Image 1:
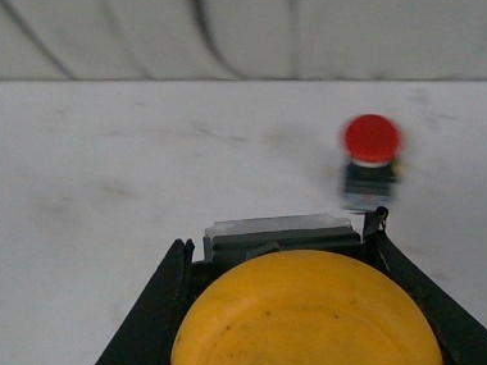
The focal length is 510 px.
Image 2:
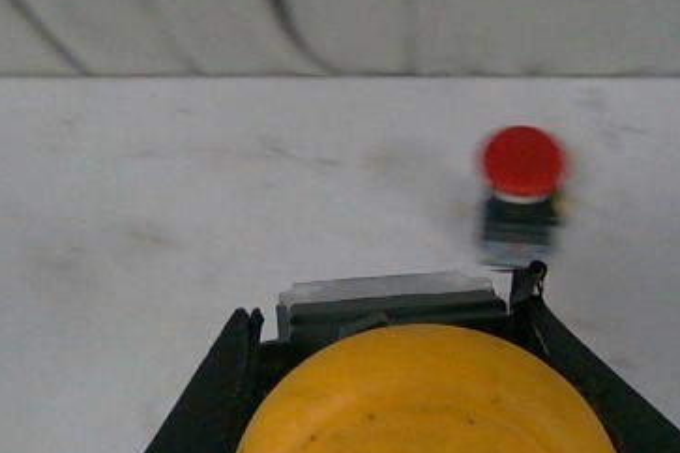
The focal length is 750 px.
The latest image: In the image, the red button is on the right.
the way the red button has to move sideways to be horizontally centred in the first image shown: left.
